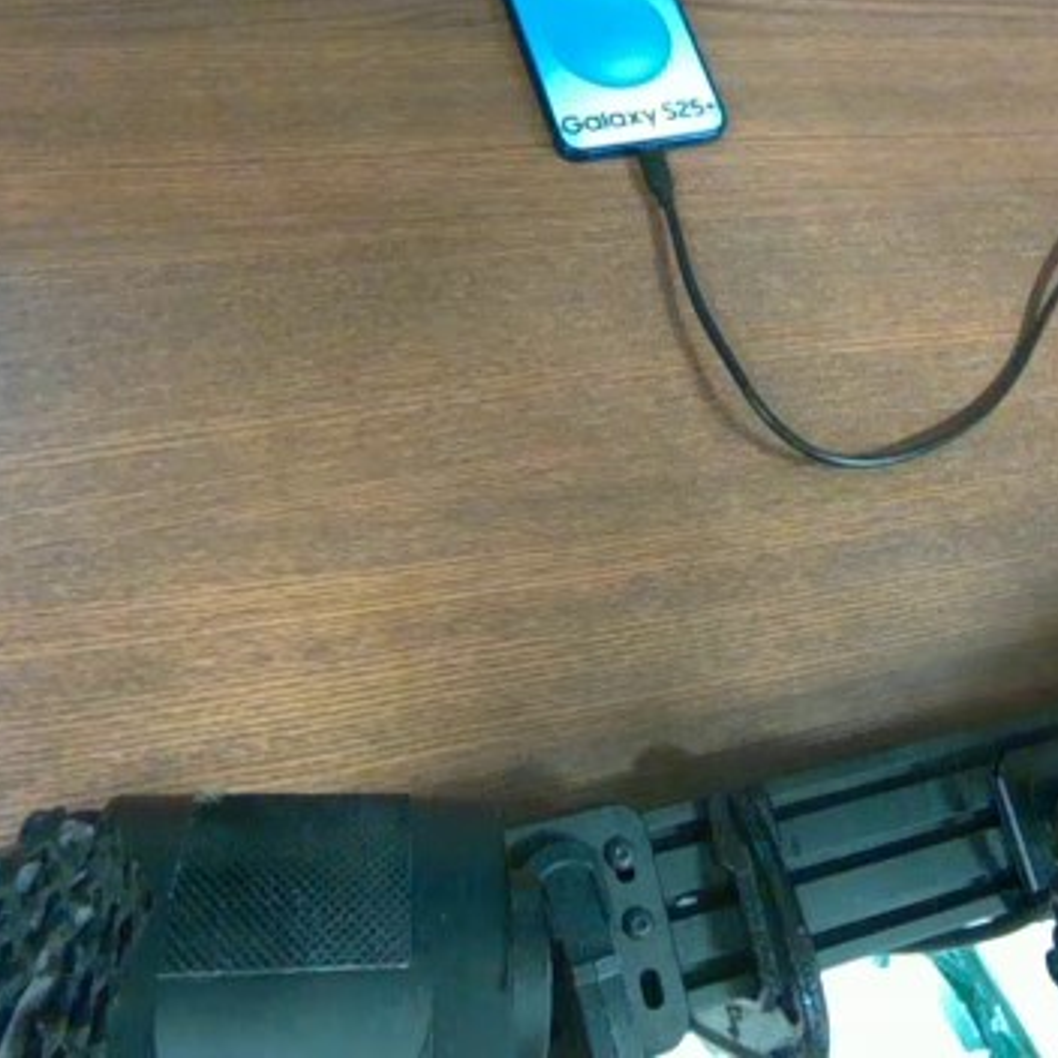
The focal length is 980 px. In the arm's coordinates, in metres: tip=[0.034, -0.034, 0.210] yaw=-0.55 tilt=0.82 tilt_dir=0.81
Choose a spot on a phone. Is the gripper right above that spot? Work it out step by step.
Phone: pixel (623, 85)
Spot straight below the gripper: (432, 859)
Gap right in the picture ≈ 0.056 m
Gap up in the picture ≈ 0.302 m
Picture right, in the arm's axes = (cos(yaw), sin(yaw)) = (cos(-0.55), sin(-0.55)) = (0.853, -0.523)
Picture up, in the arm's axes = (-sin(yaw), cos(yaw)) = (0.523, 0.853)
Move = gap right * picture right + gap up * picture up = 0.056 * (0.853, -0.523) + 0.302 * (0.523, 0.853) = (0.206, 0.228) m
New position = tip + move = (0.034, -0.034) + (0.206, 0.228) = (0.240, 0.194) m
Distance to move = sqrt(0.206^2 + 0.228^2) = 0.307 m
Lined up (within 0.02 m)? 0.307 >= 0.02, so no
